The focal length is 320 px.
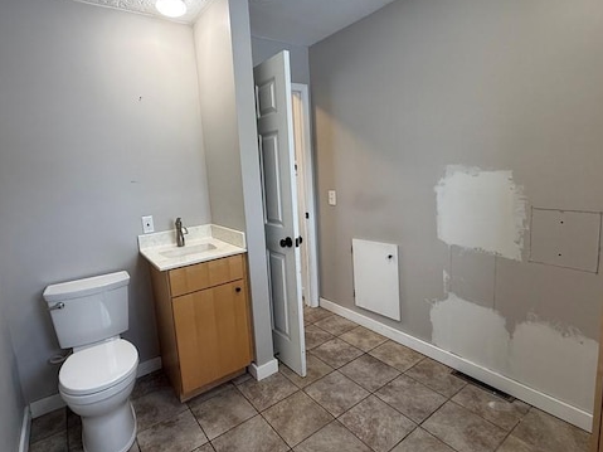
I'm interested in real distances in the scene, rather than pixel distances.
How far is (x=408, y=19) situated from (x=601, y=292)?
1.82 m

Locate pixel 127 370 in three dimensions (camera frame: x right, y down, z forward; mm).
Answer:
(-848, 698, 1533)

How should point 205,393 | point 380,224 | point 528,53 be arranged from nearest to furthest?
point 528,53, point 205,393, point 380,224

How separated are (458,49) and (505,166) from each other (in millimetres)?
715

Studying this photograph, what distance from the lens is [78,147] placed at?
72.3 inches

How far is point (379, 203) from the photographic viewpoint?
244 cm

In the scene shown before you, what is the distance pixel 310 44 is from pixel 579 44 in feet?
6.06

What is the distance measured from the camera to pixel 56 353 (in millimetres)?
1887

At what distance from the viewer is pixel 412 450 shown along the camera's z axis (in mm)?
1609

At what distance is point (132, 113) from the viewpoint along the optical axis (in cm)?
199

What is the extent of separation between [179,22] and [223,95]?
698mm

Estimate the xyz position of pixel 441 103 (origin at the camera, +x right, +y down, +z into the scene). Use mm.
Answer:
(832, -742, 1977)

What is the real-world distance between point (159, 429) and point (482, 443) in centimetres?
165

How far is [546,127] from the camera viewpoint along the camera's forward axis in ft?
5.33

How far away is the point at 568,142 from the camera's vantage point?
5.17ft

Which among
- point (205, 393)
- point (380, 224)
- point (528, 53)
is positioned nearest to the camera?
point (528, 53)

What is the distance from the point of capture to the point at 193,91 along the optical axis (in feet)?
7.18

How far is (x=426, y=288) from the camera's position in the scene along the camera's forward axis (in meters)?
2.28

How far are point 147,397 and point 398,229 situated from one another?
78.5 inches

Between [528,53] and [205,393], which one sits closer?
[528,53]

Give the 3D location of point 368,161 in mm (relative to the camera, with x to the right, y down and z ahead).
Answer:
(490, -490, 2449)

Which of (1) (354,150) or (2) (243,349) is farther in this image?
(1) (354,150)

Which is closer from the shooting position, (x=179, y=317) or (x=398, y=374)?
(x=179, y=317)
